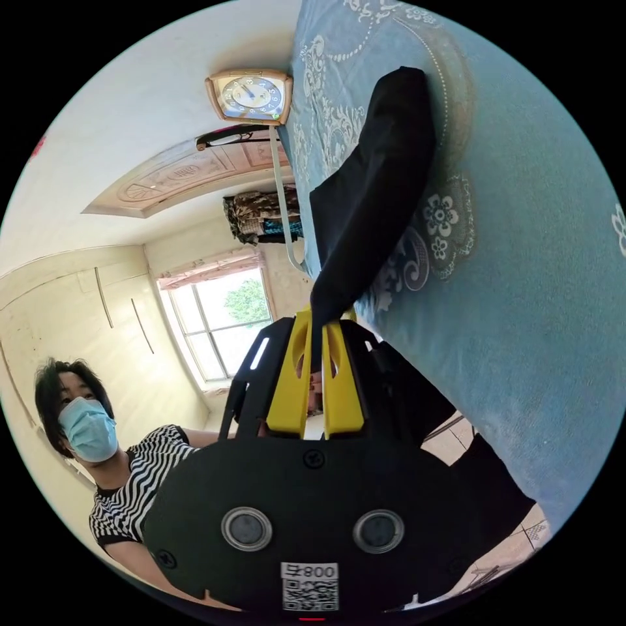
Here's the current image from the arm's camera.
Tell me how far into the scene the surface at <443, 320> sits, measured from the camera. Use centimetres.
Maybe 11.4 centimetres.

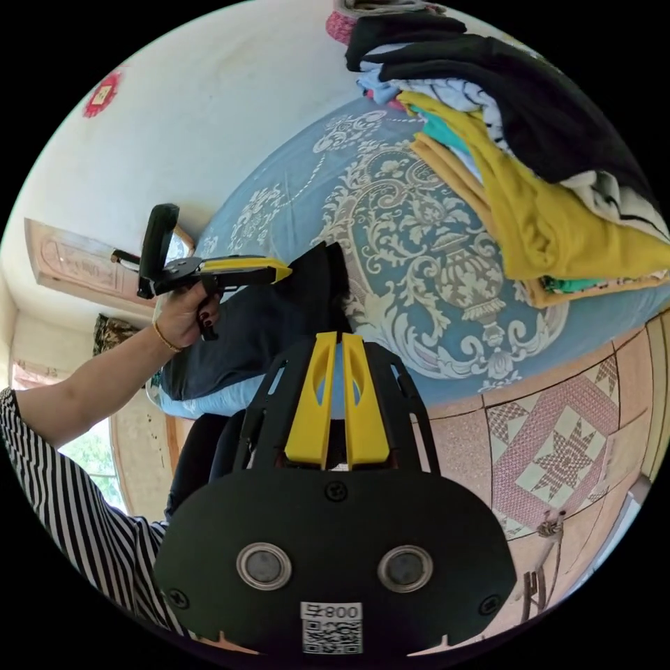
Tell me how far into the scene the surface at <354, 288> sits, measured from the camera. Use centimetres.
Maybe 19.9 centimetres.

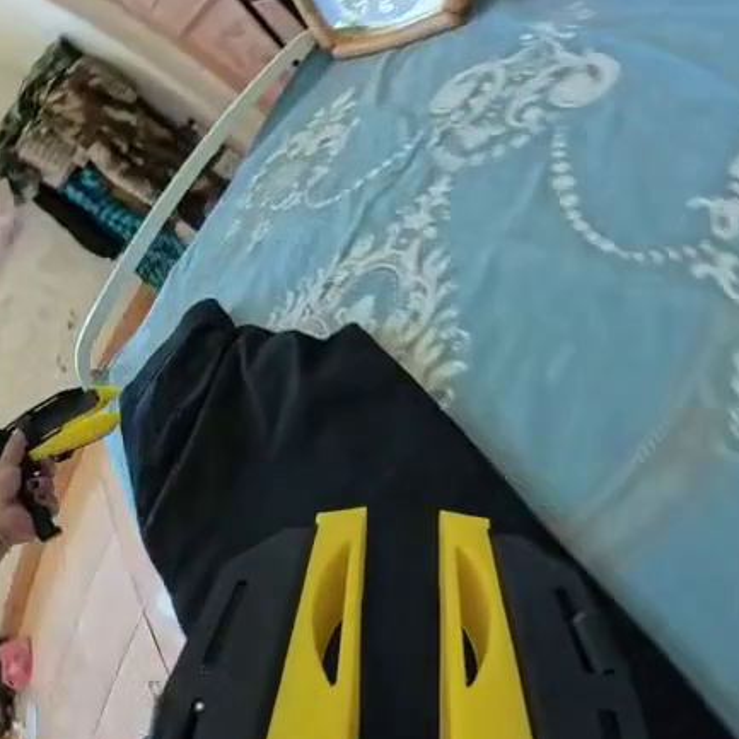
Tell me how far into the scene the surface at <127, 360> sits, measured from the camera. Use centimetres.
Maybe 67.5 centimetres.

